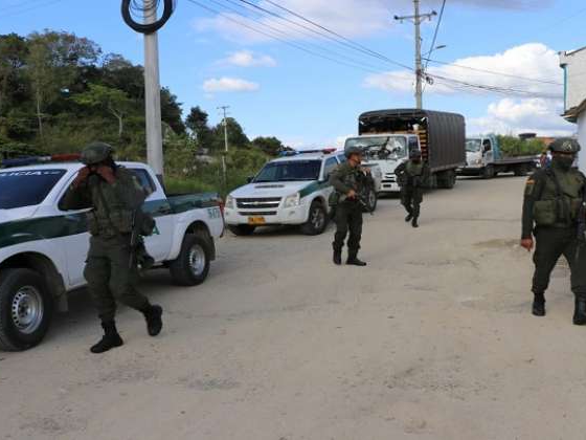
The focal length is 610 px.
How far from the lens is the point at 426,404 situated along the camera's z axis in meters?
3.84

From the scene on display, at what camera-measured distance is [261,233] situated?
1315 cm

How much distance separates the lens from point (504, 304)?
629cm

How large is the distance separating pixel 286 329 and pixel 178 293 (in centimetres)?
219

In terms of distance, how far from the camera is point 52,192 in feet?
18.9

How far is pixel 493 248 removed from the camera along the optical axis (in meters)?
9.74

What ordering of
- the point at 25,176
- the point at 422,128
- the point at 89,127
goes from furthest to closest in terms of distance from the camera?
the point at 89,127 → the point at 422,128 → the point at 25,176

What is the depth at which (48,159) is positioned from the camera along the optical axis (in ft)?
21.8

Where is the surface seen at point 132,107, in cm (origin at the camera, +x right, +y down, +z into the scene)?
(-1870, -1310, 7155)

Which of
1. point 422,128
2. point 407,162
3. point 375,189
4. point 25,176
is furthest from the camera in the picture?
point 422,128

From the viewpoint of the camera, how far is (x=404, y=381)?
4.24 metres

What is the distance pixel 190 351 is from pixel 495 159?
30.1m

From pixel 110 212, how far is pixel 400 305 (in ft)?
10.1

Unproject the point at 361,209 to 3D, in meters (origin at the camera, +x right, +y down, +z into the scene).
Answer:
(0.97, -0.16, 8.71)

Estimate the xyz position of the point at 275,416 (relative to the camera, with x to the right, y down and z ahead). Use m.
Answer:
(-0.10, 1.19, 3.72)

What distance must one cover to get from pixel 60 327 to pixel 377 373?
10.7 ft

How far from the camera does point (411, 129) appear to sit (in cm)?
2152

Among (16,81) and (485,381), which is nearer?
(485,381)

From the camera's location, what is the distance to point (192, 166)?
70.6ft

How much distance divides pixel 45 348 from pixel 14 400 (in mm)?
1177

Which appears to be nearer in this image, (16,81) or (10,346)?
(10,346)

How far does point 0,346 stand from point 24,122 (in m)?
61.5

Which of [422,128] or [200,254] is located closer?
[200,254]
